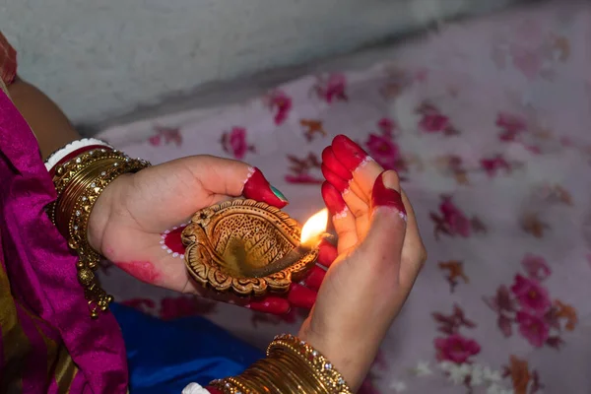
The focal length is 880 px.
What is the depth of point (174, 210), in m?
0.598
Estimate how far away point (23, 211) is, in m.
0.517
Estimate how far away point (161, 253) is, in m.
0.605
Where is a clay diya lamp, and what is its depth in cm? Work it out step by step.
Location: (250, 247)
Opposite edges: (186, 248), (317, 244)
Apparent size = √((317 − 186)² + (248 − 244)²) = 131 px
Actual size ≈ 8.5 cm
Depth = focal length × actual size / apparent size = 880 × 8.5 / 131 = 57.1 cm
